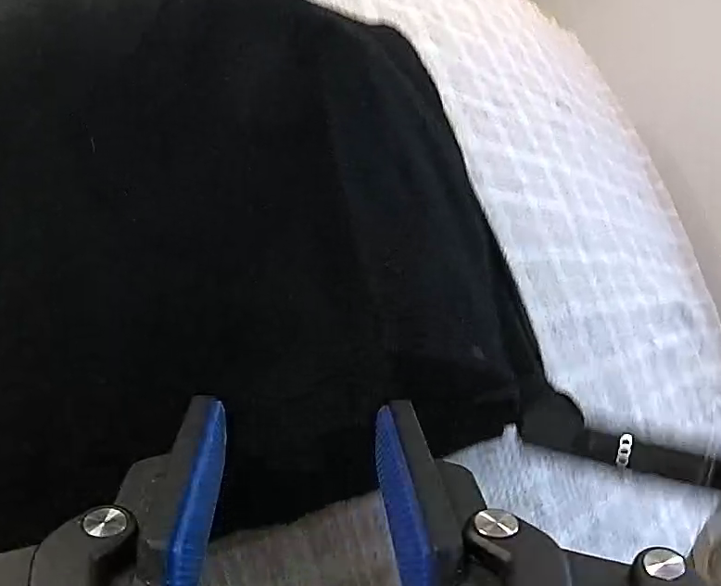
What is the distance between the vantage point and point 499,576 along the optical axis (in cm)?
7.3

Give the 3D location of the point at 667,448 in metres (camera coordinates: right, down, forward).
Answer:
(0.129, 0.064, 0.208)

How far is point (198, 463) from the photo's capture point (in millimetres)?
92

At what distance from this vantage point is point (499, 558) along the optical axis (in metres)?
0.075

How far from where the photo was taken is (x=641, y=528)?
325mm

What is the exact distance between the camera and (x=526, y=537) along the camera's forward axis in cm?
7.9

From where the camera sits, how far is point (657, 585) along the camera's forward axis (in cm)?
6.6

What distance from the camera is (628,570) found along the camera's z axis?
74 millimetres

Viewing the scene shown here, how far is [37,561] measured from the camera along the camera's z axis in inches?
2.50

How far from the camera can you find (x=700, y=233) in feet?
3.785

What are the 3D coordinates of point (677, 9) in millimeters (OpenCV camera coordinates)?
(848, -717, 1190)

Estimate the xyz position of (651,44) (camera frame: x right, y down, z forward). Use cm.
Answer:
(78.4, -63.8, 127.1)
